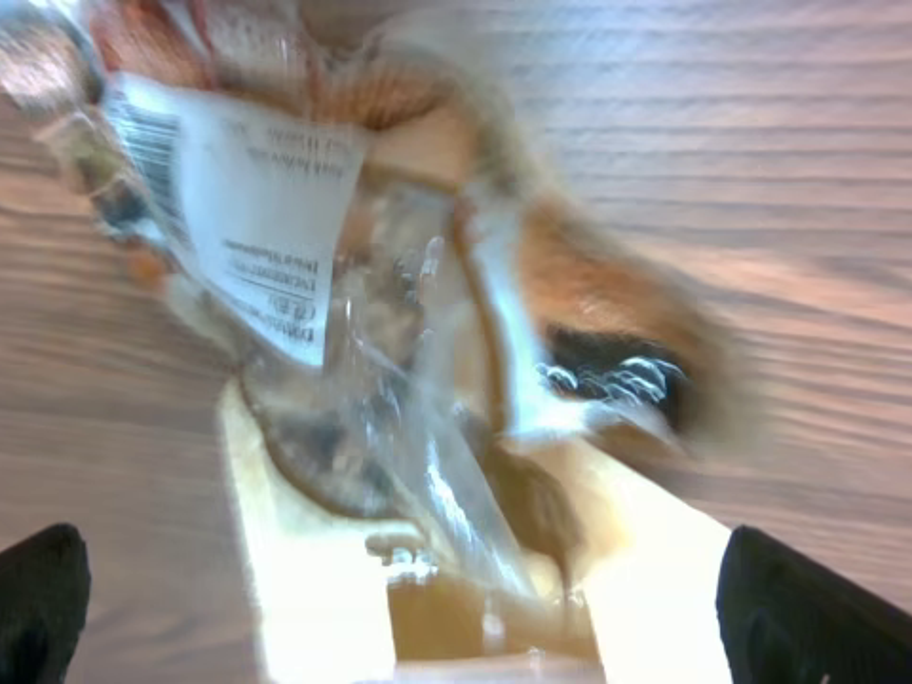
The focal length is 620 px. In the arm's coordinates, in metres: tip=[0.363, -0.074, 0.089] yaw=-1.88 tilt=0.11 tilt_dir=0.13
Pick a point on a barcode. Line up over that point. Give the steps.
Barcode: pixel (147, 130)
Going straight down, the gripper lands at: (407, 345)
Gap right in the picture ≈ -0.069 m
Gap up in the picture ≈ 0.060 m
Picture right, in the arm's axes = (cos(yaw), sin(yaw)) = (cos(-1.88), sin(-1.88)) = (-0.304, -0.953)
Picture up, in the arm's axes = (-sin(yaw), cos(yaw)) = (0.953, -0.304)
Move = gap right × picture right + gap up × picture up = -0.069 × (-0.304, -0.953) + 0.060 × (0.953, -0.304) = (0.078, 0.048) m
Goal = tip + move = (0.363, -0.074) + (0.078, 0.048) = (0.441, -0.026) m
Length of the move = √(0.078² + 0.048²) = 0.092 m
Lined up before moving (within 0.02 m)? 0.092 ≥ 0.02, so no
